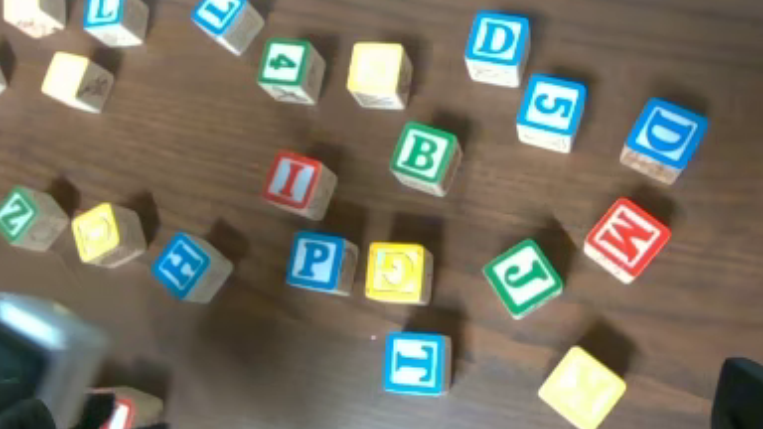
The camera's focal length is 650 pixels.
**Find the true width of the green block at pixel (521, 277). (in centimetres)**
3.0 cm.

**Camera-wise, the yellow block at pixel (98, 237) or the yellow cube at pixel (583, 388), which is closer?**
The yellow cube.

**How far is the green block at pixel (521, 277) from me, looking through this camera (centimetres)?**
32.6 cm.

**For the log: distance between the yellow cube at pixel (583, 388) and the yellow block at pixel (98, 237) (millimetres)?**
296 mm.

